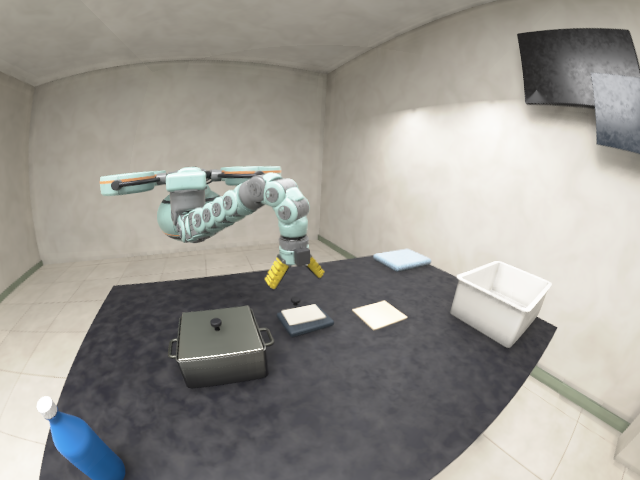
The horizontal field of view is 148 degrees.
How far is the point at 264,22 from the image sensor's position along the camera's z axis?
1963 millimetres

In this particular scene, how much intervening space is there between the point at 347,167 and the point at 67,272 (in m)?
4.520

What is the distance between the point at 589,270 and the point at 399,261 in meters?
1.361

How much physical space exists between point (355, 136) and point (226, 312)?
10.169 ft

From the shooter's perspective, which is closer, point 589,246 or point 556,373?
point 589,246

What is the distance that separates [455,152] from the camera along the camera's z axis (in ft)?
6.091

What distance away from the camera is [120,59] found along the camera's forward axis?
6.572 ft

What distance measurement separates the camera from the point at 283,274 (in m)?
0.572

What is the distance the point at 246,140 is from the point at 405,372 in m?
3.693

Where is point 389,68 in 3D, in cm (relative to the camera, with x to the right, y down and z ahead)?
(82.1, -202.6, 236.8)

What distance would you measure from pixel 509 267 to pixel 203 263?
130.95 inches

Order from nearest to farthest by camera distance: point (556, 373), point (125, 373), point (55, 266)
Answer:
1. point (125, 373)
2. point (556, 373)
3. point (55, 266)

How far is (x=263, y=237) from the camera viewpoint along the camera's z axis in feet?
13.232

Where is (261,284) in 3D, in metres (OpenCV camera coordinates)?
(-0.258, 0.196, 1.064)

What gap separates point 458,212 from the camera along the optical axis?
1920 millimetres

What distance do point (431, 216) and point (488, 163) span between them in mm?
776

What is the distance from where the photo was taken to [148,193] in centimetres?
301.1

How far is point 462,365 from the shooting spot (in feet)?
1.924

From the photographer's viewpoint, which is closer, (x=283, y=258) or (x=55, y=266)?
(x=283, y=258)

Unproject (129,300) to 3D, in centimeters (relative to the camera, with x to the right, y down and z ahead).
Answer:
(-78.8, 25.0, 79.5)

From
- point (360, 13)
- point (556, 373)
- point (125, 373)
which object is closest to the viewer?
point (125, 373)

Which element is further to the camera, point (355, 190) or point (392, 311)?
point (355, 190)

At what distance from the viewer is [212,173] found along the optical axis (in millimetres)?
892
